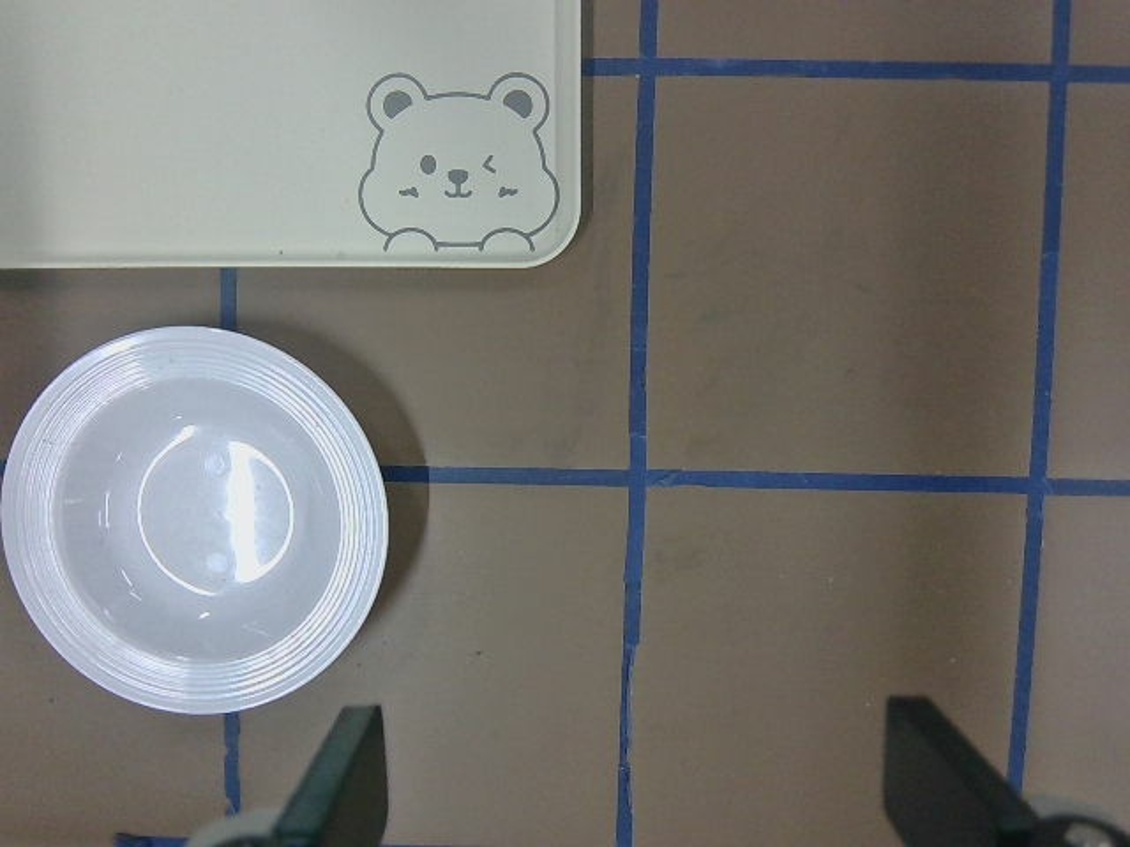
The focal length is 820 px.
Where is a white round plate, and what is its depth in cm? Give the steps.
Location: (195, 510)
Endpoints: (106, 344), (281, 693)
Size in pixels = √((281 - 106)² + (693 - 344)²) = 390 px
Actual size ≈ 22.2 cm
Distance from the camera = focal length · actual size / size in pixels = 820 · 22.2 / 390 = 46.7 cm
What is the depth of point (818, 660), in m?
0.502
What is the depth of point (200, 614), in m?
0.491
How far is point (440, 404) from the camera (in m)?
0.491
